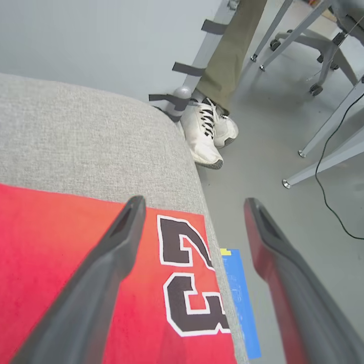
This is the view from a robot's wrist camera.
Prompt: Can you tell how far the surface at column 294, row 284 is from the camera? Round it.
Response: about 0.07 m

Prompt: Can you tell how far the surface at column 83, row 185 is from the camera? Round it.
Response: about 0.23 m

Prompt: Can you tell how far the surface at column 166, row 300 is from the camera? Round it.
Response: about 0.21 m

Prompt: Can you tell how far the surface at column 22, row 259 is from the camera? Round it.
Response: about 0.18 m

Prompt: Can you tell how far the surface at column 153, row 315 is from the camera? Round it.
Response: about 0.20 m

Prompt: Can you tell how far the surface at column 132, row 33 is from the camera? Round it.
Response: about 0.42 m

